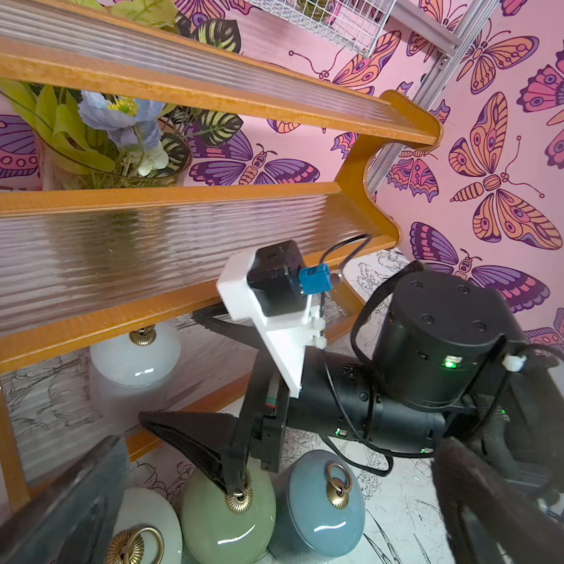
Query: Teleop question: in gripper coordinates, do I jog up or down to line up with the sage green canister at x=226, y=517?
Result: In the gripper frame, pointing straight at the sage green canister at x=226, y=517 requires the gripper to move down.
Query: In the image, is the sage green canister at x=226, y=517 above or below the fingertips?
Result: The sage green canister at x=226, y=517 appears below the fingertips in the image.
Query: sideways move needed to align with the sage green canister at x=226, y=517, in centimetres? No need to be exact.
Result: Roughly 4 centimetres to the left for the sage green canister at x=226, y=517.
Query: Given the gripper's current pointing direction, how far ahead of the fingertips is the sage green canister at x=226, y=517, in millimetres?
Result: 67 millimetres more.
